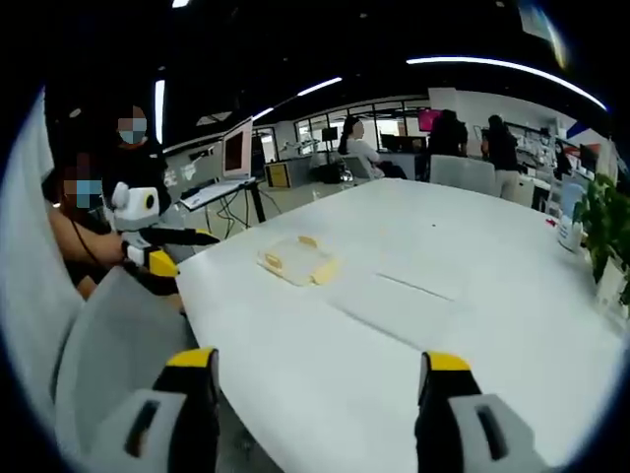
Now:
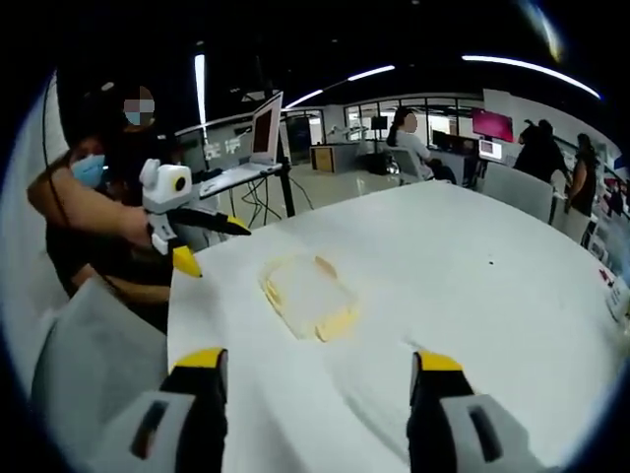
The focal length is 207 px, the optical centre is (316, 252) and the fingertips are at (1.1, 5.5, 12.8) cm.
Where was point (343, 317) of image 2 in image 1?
[327, 269]
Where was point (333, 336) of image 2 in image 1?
[325, 280]
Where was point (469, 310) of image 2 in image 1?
[424, 253]
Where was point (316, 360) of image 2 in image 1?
[316, 295]
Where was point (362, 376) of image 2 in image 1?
[353, 298]
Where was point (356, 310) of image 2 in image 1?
[336, 264]
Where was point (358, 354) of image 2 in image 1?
[346, 286]
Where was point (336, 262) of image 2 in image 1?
[316, 237]
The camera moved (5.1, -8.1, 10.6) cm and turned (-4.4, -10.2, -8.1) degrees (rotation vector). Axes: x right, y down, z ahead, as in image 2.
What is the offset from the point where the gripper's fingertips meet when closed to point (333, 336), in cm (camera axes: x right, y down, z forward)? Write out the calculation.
Same point in image 1: (325, 280)
Lens distortion: too large to triangulate
Depth by eye ≈ 25.1 cm
Right of the camera ≈ 2.1 cm
Down from the camera ≈ 10.8 cm
Offset = (right, down, depth) - fingertips = (2.1, 10.8, 25.1) - (1.1, 5.5, 12.8) = (1.0, 5.3, 12.3) cm
Between the fingers? no
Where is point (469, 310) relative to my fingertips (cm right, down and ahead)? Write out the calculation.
Same point in image 1: (424, 253)
Lens distortion: too large to triangulate
Depth by eye ≈ 24.1 cm
Right of the camera ≈ 22.9 cm
Down from the camera ≈ 8.8 cm
Offset = (right, down, depth) - fingertips = (22.9, 8.8, 24.1) - (1.1, 5.5, 12.8) = (21.8, 3.3, 11.3) cm
Between the fingers? no
